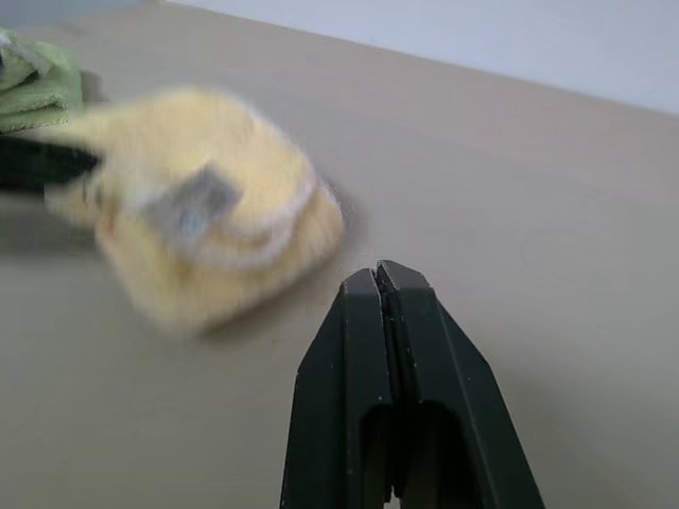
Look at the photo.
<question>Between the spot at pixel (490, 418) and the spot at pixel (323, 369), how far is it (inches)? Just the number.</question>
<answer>1</answer>
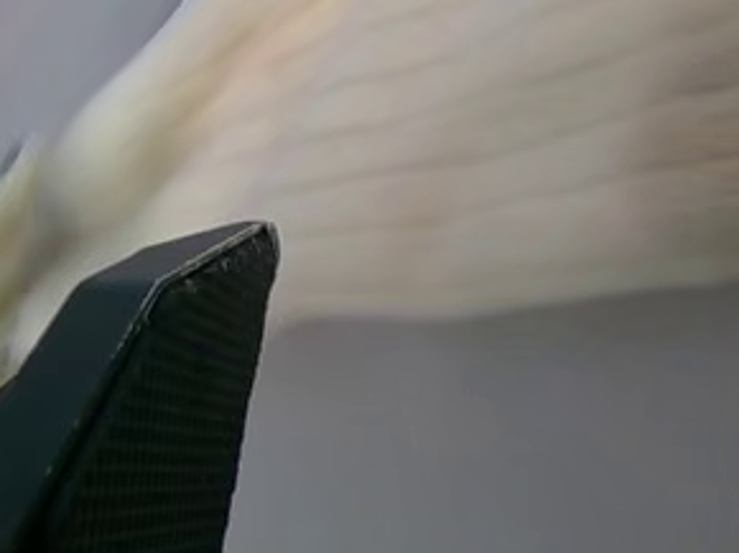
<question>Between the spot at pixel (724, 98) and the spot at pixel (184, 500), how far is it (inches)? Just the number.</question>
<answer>3</answer>
